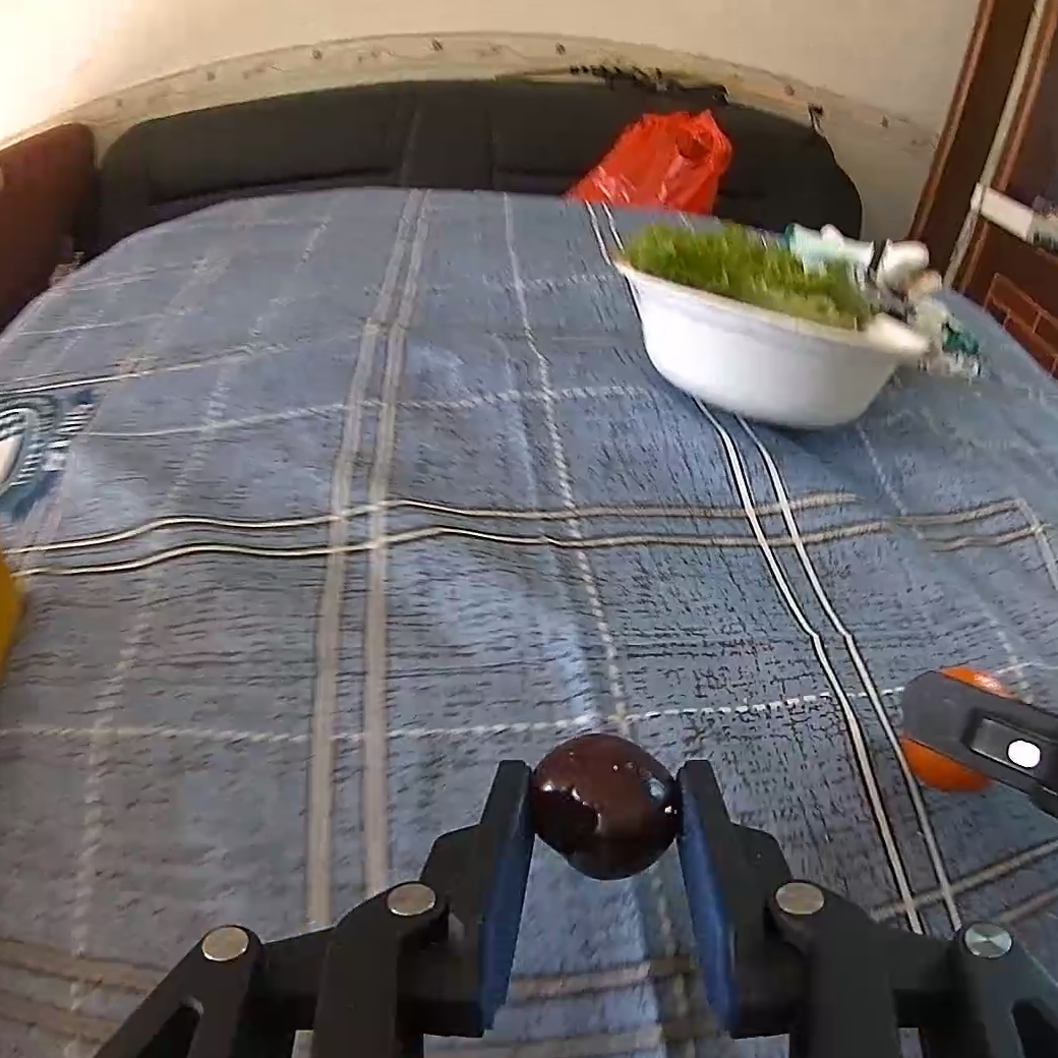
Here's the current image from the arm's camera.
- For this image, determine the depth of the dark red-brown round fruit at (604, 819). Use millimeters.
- 109mm or so.
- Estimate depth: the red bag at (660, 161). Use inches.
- The camera is 31.1in from the red bag at (660, 161).
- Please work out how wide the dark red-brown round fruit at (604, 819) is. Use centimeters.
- 2.9cm or so.
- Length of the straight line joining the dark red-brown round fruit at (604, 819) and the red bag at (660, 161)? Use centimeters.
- I'd say 101.5cm.
